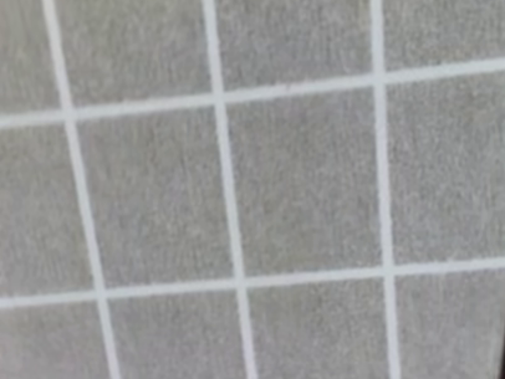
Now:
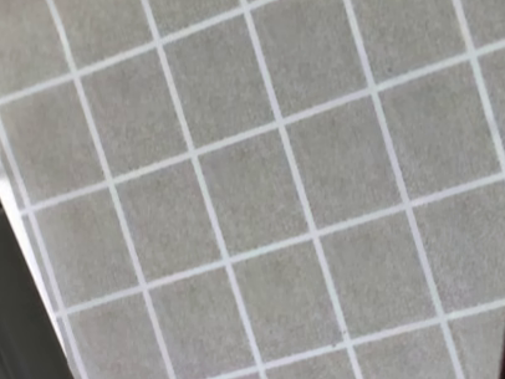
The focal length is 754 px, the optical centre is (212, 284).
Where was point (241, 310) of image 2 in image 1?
out of view
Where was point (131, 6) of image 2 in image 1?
out of view
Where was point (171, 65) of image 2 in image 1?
out of view
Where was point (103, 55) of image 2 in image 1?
out of view
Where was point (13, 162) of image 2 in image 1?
out of view
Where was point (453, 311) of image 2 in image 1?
out of view
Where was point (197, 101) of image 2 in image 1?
out of view
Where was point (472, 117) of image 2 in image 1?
out of view
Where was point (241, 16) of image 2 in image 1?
out of view
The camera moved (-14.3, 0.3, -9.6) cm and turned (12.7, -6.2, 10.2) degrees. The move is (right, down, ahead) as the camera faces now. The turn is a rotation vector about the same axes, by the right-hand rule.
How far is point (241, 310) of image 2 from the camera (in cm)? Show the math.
Match in image 1: out of view, so can't triangulate
Estimated depth ≈ 31.3 cm
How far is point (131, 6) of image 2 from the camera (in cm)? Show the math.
Match in image 1: out of view, so can't triangulate
Estimated depth ≈ 30.2 cm
